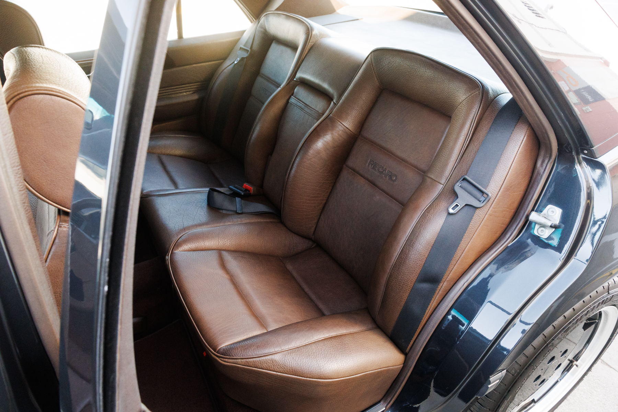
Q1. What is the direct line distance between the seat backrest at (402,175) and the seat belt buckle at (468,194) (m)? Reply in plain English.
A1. The distance is about 0.29m.

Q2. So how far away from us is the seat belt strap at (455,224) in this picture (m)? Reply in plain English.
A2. Somewhere near 1.27m.

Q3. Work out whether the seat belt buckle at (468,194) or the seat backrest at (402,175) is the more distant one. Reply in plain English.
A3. Looks like the seat backrest.

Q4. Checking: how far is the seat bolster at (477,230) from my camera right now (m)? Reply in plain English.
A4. About 1.26m from the camera.

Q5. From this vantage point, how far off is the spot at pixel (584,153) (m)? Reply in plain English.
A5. Roughly 1.23m.

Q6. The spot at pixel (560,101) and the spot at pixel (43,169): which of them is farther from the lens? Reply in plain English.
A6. The spot at pixel (560,101) is the more distant one.

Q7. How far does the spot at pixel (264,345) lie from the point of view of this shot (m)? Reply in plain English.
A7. Close to 1.29m.

